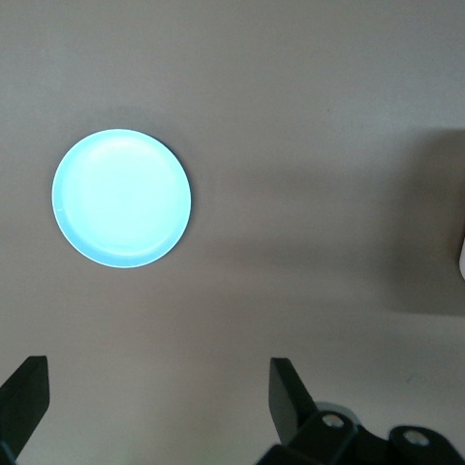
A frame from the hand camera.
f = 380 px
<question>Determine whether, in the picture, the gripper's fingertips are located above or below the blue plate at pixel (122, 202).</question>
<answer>below</answer>
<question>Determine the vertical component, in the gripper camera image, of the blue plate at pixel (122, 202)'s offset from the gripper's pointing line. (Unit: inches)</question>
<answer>3.0 in up</answer>
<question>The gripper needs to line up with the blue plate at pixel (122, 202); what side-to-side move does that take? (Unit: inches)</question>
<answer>2.8 in to the left</answer>
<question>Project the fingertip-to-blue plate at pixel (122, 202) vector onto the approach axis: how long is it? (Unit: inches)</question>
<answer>around 13.9 in</answer>
